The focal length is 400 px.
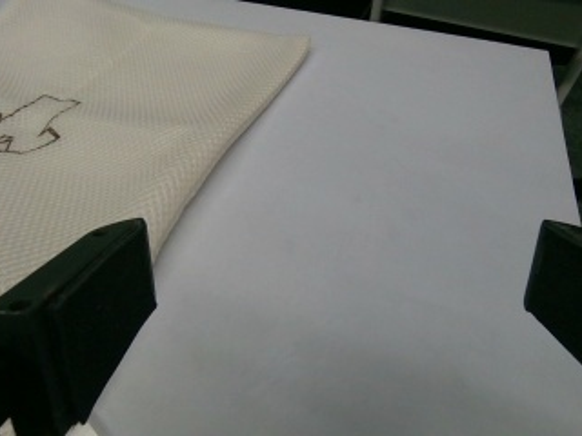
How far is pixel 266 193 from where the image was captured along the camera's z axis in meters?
0.233

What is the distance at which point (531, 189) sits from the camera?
0.239 metres

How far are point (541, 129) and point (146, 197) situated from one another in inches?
10.71

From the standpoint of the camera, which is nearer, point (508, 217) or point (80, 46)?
point (508, 217)

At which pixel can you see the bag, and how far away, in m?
(73,153), 0.250 m

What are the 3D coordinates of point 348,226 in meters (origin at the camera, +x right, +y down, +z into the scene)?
(0.032, 0.005, 0.218)

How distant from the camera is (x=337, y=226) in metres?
0.218

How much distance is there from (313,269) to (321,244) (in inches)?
0.65

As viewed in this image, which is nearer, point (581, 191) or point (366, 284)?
point (366, 284)

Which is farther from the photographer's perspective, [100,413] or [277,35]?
[277,35]

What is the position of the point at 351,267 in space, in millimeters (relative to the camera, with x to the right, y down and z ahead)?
(31, 25, 200)

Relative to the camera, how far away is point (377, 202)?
22.9 cm

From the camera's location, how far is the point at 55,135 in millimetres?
261

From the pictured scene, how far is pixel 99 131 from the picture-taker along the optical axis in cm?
26.5

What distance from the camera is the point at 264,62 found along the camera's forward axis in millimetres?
321

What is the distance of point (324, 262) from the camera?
0.202 meters

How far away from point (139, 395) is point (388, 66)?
0.299m

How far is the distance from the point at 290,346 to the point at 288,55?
245 mm
